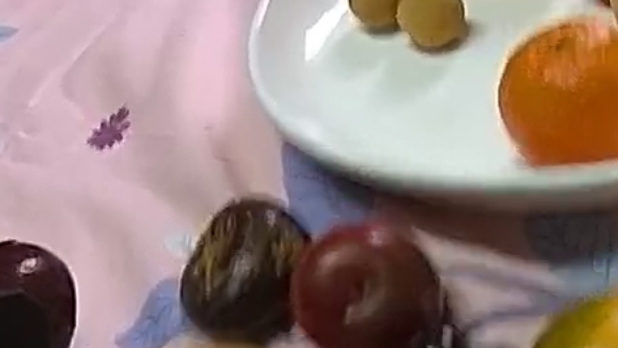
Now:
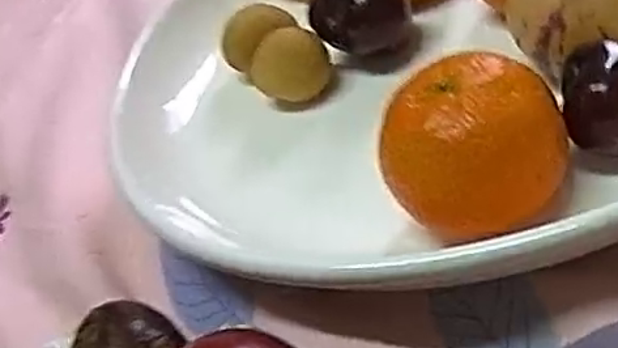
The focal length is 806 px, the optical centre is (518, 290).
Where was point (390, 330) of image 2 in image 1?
[492, 242]
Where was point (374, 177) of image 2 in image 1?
[492, 115]
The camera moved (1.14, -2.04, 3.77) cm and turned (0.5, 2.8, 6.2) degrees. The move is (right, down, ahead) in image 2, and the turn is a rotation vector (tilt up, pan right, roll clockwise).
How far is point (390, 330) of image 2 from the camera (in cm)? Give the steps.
Same point in image 1: (492, 242)
Lens distortion: small
Without the rotation = (492, 242) rotated by (-0.5, -2.8, -6.2) degrees = (448, 254)
Shift in y = 254 - 330 = -76 px
Pixels from centre = 254 - 290 = -36 px
Depth = (focal length * move down - pixels from centre * move ahead) / shift = (806 * (-2.04) - (-36) * 3.77) / (-76) = (-1644.24 - (-135.72)) / (-76) = -1508.52 / (-76) = 19.8 cm
